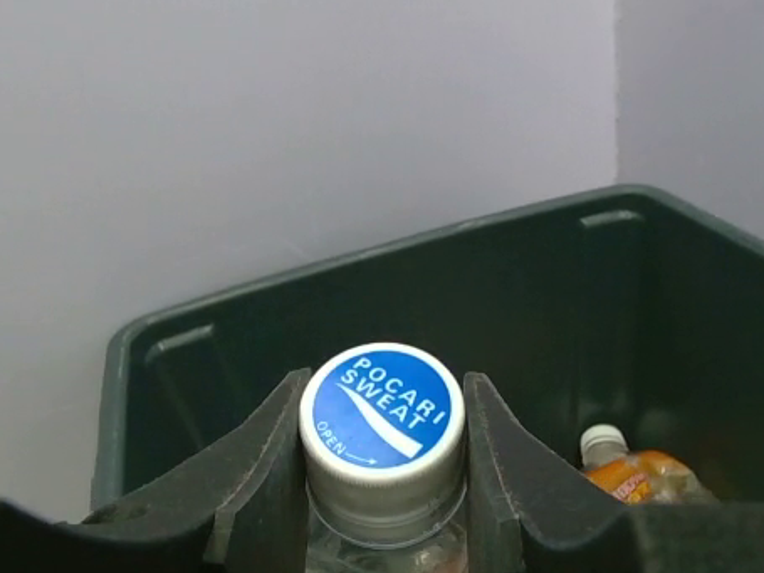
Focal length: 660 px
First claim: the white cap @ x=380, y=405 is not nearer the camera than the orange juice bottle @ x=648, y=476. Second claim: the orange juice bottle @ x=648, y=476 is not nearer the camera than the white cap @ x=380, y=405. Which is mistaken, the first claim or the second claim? The first claim
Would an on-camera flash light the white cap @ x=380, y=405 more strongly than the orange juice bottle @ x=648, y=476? Yes
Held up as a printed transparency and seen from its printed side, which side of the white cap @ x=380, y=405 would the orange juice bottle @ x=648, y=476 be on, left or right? Right
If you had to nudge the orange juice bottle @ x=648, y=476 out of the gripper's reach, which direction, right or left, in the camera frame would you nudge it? Right
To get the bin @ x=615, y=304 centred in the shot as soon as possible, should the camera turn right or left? Right
